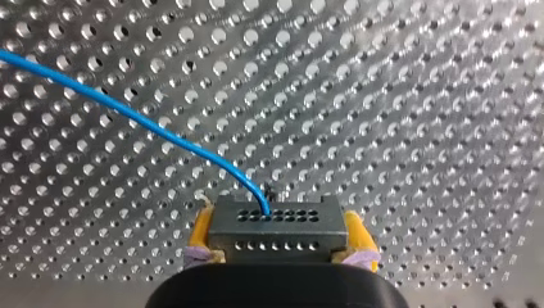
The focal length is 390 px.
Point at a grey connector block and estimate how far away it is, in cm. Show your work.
Position in the image: (295, 235)
Opposite edges: (209, 229), (345, 229)
Span in the image = 345 − 209 = 136 px
Real span ≈ 4.8 cm
Distance from the camera = focal length × real span ÷ span in the image = 390 × 4.8 ÷ 136 = 13.8 cm
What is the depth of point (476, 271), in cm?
33.4
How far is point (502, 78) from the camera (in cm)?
25.2
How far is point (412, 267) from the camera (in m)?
0.333
